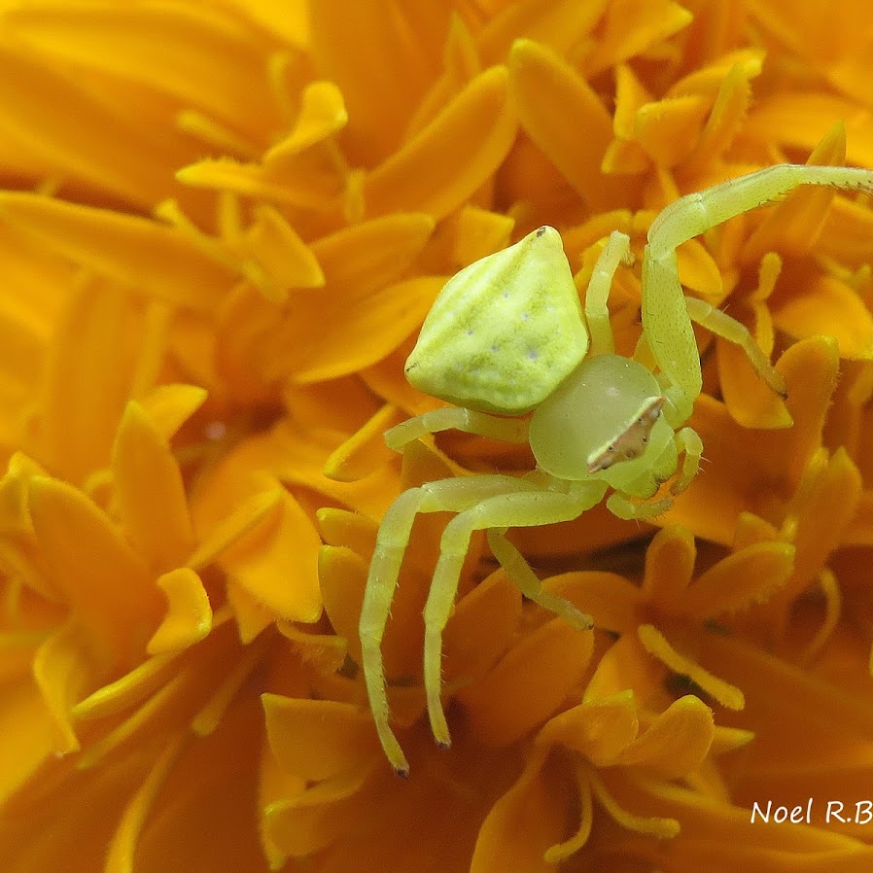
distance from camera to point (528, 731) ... 43 mm
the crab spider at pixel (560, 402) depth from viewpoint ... 45 mm
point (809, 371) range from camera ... 42 mm
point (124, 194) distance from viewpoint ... 47 mm
